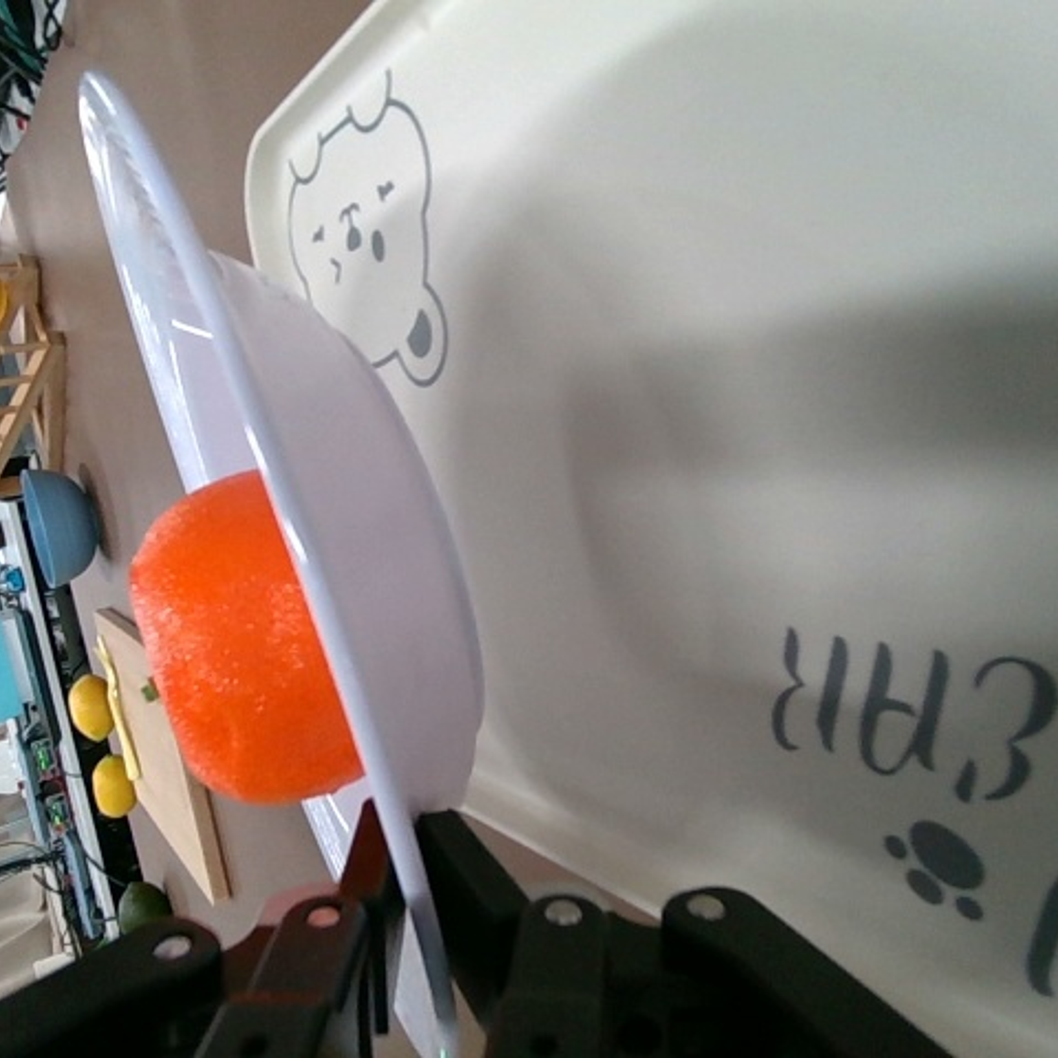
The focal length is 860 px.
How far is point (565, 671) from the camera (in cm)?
26.4
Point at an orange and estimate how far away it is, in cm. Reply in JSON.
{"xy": [225, 638], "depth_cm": 16.1}
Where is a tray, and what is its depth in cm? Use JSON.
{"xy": [829, 400], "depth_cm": 17.0}
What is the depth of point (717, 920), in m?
0.11
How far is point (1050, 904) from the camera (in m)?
0.15
